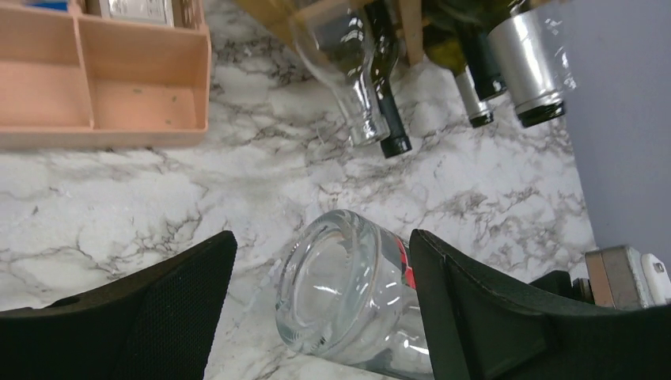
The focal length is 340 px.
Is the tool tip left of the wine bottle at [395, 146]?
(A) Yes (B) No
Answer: A
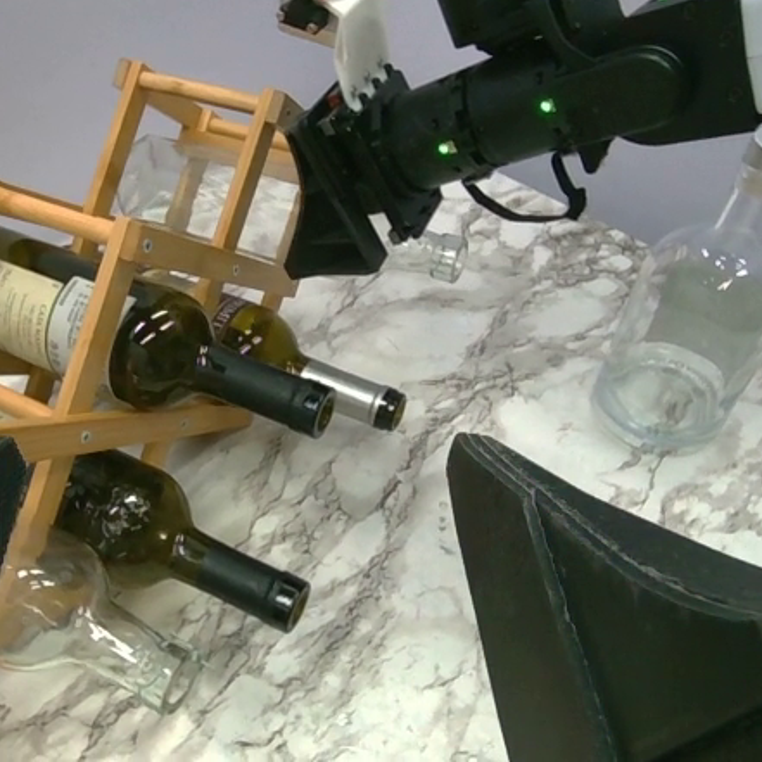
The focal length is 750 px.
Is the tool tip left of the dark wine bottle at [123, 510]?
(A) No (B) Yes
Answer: A
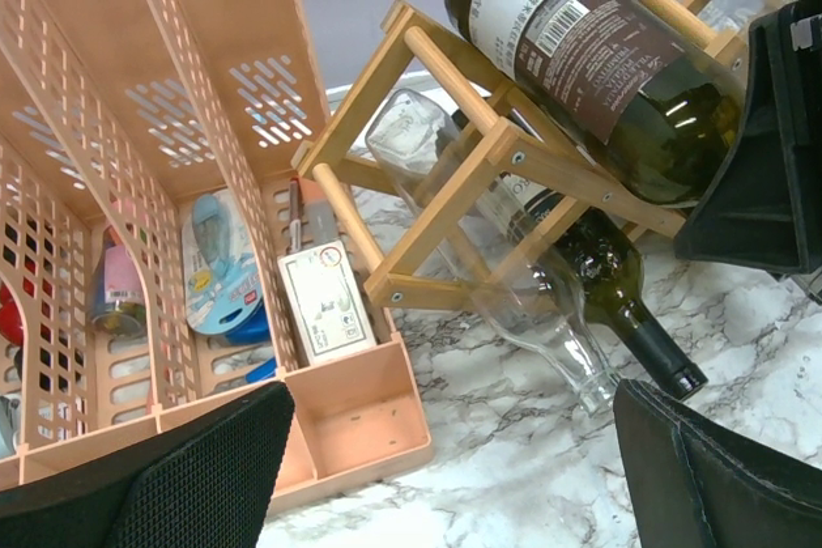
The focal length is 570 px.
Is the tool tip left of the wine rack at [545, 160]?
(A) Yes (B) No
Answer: A
